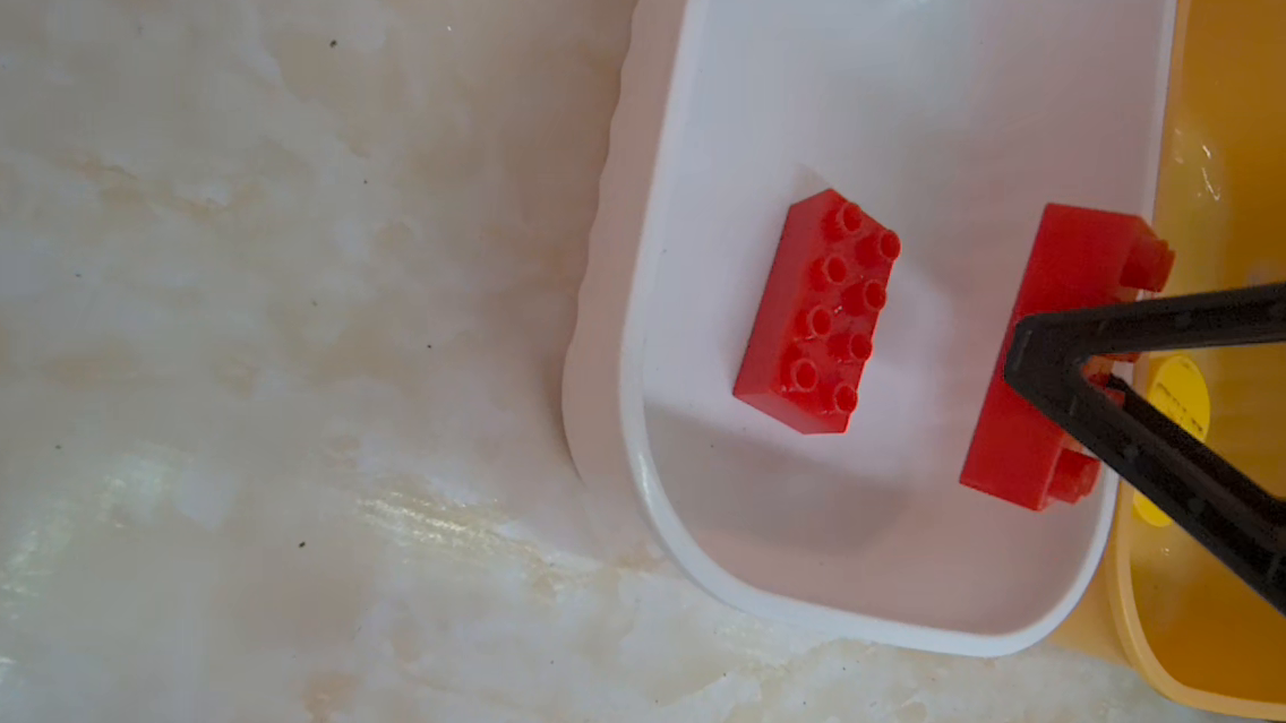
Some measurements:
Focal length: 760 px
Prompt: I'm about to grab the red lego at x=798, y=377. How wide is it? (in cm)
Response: 3.7 cm.

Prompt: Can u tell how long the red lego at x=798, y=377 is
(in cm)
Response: 6.7 cm.

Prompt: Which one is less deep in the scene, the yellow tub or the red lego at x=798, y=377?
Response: The red lego.

